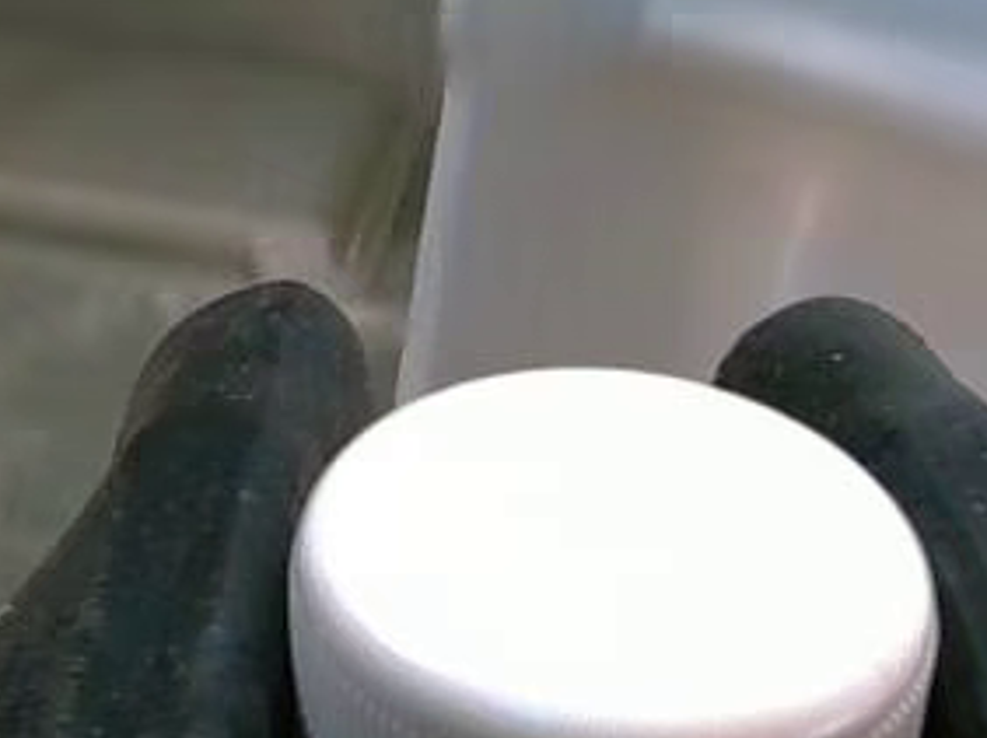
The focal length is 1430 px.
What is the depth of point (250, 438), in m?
0.07
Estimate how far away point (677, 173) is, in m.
0.26
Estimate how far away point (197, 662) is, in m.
0.06
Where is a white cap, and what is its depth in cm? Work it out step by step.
Position in the image: (614, 624)
Edge pixels: (306, 718), (918, 718)
Apparent size = 918 − 306 = 612 px
Real size ≈ 2.6 cm
Distance = focal length × real size ÷ apparent size = 1430 × 2.6 ÷ 612 = 6.1 cm
